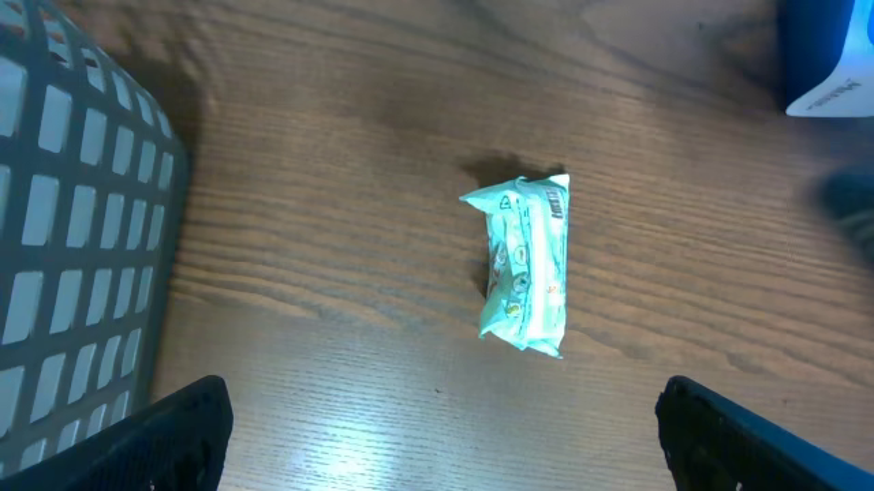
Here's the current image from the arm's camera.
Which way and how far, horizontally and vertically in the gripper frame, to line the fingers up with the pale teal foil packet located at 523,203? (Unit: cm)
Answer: 5.4 centimeters to the right and 2.8 centimeters down
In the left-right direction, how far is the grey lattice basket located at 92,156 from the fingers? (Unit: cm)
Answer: 14.8 centimeters to the left
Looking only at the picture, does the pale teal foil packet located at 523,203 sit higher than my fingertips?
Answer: yes
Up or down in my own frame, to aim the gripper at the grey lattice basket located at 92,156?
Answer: up
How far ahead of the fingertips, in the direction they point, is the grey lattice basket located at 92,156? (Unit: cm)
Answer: 11.5 centimeters
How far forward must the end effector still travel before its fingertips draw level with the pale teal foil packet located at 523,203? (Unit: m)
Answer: 0.196 meters
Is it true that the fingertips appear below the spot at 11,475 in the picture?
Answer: no
